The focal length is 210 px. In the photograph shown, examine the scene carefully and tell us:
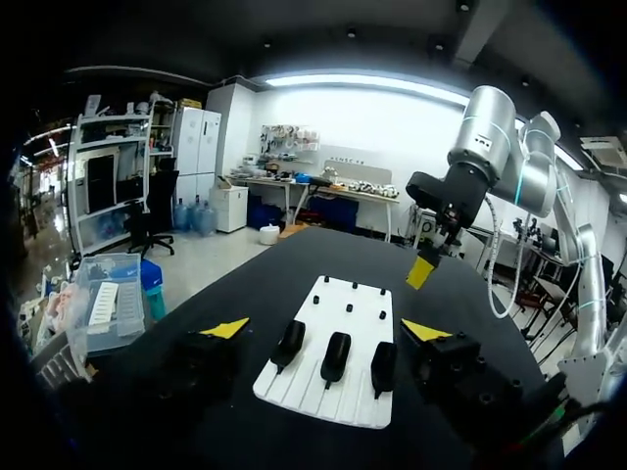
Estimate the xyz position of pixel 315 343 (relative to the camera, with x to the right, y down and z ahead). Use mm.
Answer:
(-17, 136, 269)

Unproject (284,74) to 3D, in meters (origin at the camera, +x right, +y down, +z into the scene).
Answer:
(-0.715, -2.836, 2.477)

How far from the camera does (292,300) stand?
0.368 metres

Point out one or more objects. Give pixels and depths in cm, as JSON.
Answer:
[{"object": "cases", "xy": [335, 357], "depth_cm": 21.6}]

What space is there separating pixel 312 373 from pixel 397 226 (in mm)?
3067

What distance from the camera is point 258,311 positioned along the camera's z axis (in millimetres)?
320

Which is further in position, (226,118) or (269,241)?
(226,118)

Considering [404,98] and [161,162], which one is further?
[404,98]

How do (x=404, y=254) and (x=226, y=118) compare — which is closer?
(x=404, y=254)

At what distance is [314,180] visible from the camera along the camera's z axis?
261.2 cm

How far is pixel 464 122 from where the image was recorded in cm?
22.4

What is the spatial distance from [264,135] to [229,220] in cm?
181.3

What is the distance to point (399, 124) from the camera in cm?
260.3

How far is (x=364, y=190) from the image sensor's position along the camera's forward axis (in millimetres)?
2690

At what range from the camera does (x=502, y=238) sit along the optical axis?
211.0 centimetres

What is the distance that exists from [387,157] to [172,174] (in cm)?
291.2

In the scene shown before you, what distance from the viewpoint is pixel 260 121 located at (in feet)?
10.496

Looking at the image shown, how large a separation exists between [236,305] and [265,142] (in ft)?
12.080
